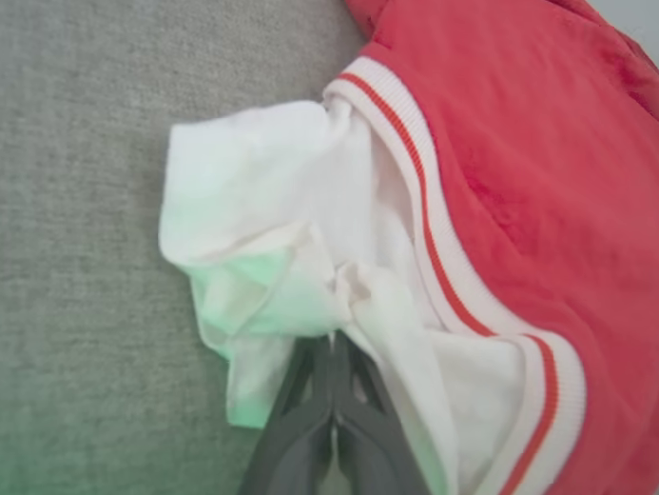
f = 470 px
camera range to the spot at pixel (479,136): 6 inches
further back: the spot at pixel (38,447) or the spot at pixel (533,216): the spot at pixel (533,216)
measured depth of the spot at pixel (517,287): 6 inches
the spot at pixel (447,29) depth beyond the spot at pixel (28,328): 4 inches
